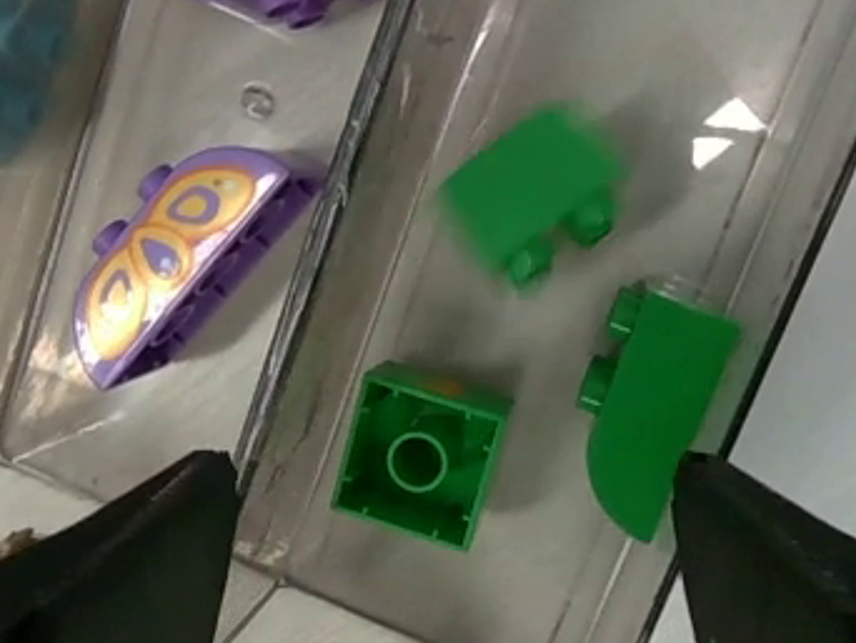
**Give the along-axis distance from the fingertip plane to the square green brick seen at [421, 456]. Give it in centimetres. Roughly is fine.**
4cm

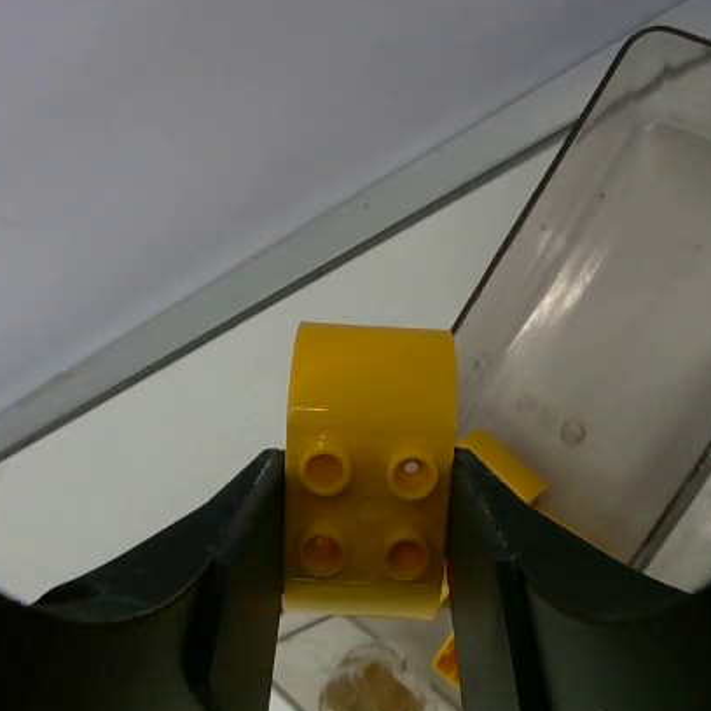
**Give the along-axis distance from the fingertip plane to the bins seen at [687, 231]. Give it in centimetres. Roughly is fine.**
11cm

